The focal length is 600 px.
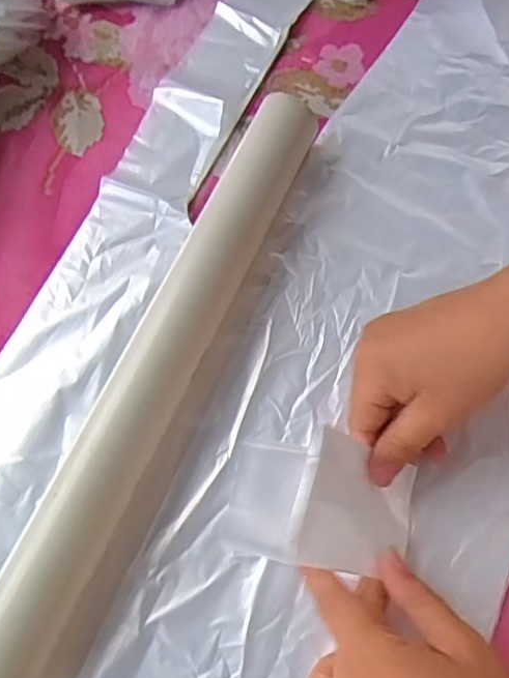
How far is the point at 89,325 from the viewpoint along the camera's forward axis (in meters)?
0.36

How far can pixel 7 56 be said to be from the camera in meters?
0.42

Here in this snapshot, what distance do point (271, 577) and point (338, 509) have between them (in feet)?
0.19

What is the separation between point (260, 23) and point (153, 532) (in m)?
0.35

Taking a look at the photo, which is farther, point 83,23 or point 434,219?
point 83,23

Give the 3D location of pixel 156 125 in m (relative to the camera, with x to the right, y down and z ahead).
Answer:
(-0.065, -0.142, 0.406)

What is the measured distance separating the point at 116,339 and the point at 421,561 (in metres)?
0.21

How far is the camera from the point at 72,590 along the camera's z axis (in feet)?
0.94

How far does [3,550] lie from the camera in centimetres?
31.9

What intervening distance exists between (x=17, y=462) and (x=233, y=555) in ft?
0.42

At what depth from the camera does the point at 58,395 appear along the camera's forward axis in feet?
1.13

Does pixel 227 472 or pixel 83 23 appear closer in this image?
pixel 227 472

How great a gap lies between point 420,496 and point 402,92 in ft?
0.89

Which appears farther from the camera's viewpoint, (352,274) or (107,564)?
(352,274)

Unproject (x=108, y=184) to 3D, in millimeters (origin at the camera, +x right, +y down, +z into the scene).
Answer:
(-90, -96, 383)

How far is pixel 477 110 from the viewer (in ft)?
1.30

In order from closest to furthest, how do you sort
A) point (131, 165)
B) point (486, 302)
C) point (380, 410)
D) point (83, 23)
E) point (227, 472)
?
1. point (486, 302)
2. point (380, 410)
3. point (227, 472)
4. point (131, 165)
5. point (83, 23)

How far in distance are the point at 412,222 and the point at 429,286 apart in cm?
4.5

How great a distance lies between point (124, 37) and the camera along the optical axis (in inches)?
17.21

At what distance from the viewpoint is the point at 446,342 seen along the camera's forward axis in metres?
0.27

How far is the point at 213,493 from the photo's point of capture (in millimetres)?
324

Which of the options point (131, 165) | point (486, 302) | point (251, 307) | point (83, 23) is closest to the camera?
point (486, 302)

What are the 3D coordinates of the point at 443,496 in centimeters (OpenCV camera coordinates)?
(10.3, 8.6, 31.8)
